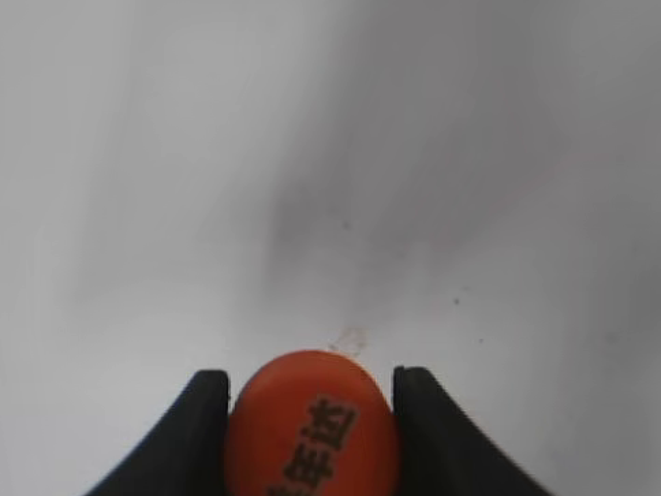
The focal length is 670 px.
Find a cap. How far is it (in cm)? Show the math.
Pixel: (310, 448)
Opposite edges: (226, 449), (396, 449)
Size in pixels = 396 - 226 = 170 px
Physical size ≈ 2.6 cm
Distance = focal length * physical size / size in pixels = 670 * 2.6 / 170 = 10.2 cm
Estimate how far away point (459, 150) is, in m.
0.14
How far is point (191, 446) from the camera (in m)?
0.09
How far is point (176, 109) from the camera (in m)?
0.15
